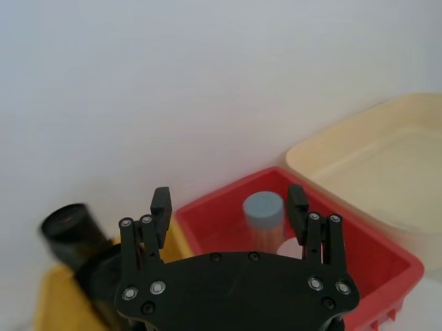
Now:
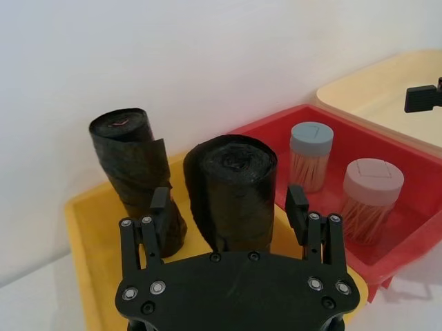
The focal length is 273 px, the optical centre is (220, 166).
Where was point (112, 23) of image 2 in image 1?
[66, 134]
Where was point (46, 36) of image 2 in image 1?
[12, 154]
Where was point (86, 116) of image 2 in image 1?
[53, 206]
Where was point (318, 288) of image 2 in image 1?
on the gripper
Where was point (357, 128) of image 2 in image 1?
[312, 196]
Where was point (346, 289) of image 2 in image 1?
on the gripper
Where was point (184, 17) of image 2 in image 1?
[132, 116]
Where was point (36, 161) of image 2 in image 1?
[14, 245]
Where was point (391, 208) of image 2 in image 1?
hidden
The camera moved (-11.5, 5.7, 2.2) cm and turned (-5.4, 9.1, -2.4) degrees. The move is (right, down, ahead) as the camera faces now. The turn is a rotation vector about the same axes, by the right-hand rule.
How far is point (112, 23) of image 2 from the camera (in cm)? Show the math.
Match in image 1: (66, 134)
Lens distortion: small
With the camera's turn undone = (66, 134) rotated by (5.4, -9.1, 2.4) degrees = (1, 94)
Parallax in x = 1 - 112 = -111 px
Pixels from centre = 1 - 220 = -219 px
Depth = (focal length * move right - pixels from centre * move ahead) / parallax = (273 * (-11.5) - (-219) * 2.2) / (-111) = (-3139.5 - (-481.8)) / (-111) = -2657.7 / (-111) = 23.9 cm
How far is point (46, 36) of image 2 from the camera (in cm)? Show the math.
Match in image 1: (12, 154)
Lens distortion: small
With the camera's turn undone = (12, 154) rotated by (5.4, -9.1, 2.4) degrees = (-68, 113)
Parallax in x = -68 - 46 = -114 px
Pixels from centre = -68 - 220 = -288 px
Depth = (focal length * move right - pixels from centre * move ahead) / parallax = (273 * (-11.5) - (-288) * 2.2) / (-114) = (-3139.5 - (-633.6)) / (-114) = -2505.9 / (-114) = 22.0 cm
